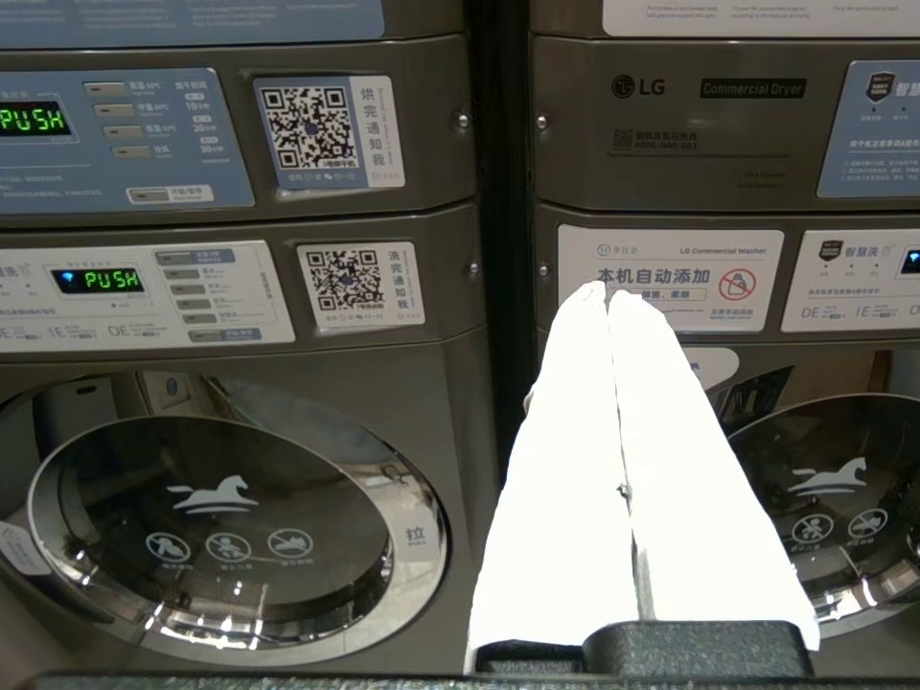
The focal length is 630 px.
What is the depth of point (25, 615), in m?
0.88
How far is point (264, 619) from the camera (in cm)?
86.5
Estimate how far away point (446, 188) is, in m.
0.53
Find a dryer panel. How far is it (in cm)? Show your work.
Position in the image: (752, 88)
Edges: (846, 210), (847, 42)
Size in pixels = √((847 − 846)² + (210 − 42)²) = 168 px
Physical size ≈ 13.2 cm
Distance = focal length × physical size ÷ size in pixels = 630 × 13.2 ÷ 168 = 49.5 cm
